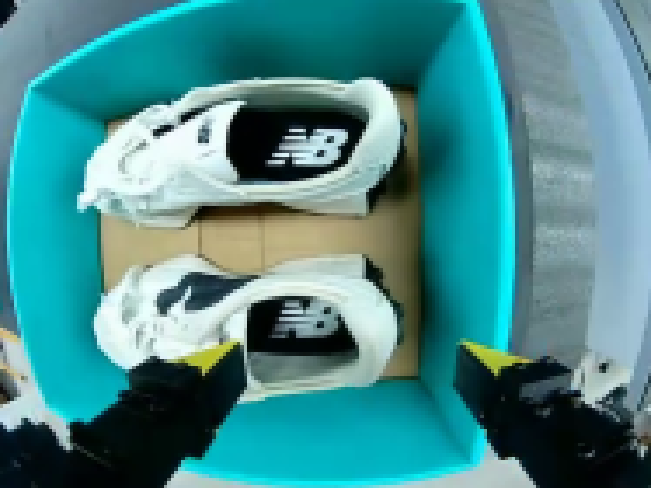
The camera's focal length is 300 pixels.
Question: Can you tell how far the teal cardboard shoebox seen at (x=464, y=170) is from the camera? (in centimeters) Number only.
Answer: 16.2

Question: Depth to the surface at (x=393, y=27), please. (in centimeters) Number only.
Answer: 15.3

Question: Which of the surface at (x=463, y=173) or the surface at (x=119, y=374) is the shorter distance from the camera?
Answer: surface at (x=463, y=173)

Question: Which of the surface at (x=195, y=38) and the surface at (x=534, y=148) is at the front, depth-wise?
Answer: surface at (x=195, y=38)

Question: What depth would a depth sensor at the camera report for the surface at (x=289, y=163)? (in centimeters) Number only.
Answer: 21.1

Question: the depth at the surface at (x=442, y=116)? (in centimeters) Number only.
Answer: 18.8

